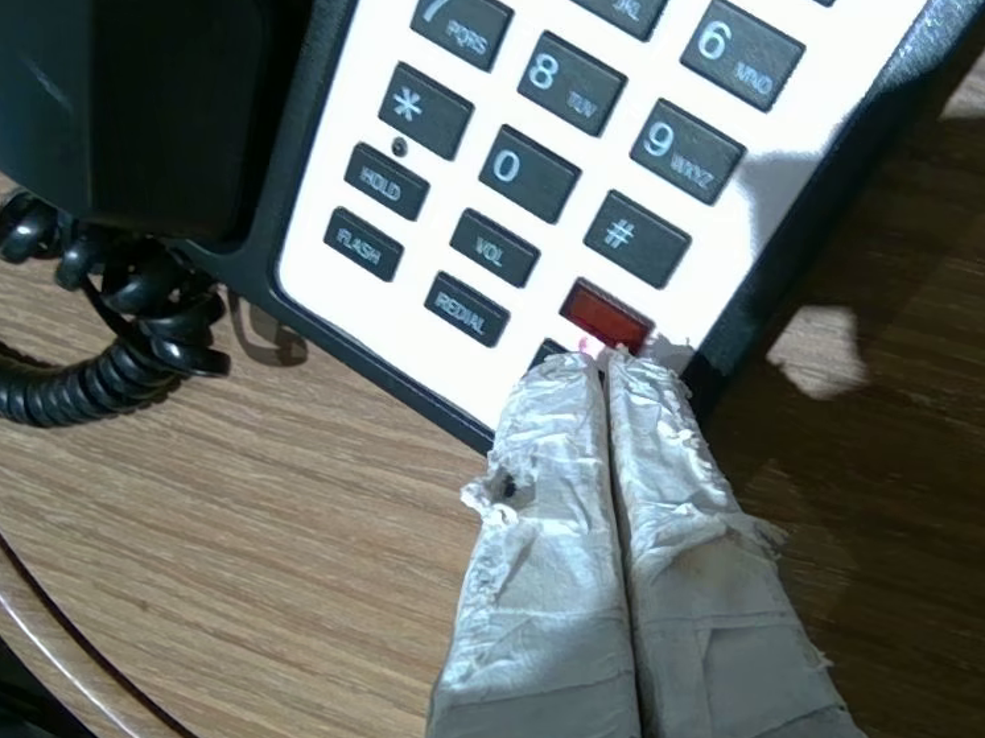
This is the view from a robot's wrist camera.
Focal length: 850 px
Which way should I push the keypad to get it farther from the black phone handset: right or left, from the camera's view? right
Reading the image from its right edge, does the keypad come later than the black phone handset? no
